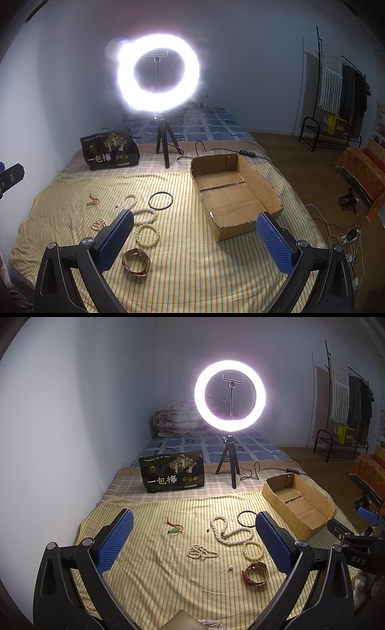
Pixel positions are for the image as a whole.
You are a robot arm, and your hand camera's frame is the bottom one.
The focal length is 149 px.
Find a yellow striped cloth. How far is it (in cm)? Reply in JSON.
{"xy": [149, 570], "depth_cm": 28.2}
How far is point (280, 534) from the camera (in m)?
0.07
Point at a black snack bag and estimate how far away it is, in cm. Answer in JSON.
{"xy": [172, 471], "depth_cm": 54.6}
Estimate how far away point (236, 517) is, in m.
0.42
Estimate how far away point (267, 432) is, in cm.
179.3
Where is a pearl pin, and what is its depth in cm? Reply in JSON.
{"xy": [230, 568], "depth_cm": 27.7}
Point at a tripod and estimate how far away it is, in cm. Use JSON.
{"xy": [230, 450], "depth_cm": 55.5}
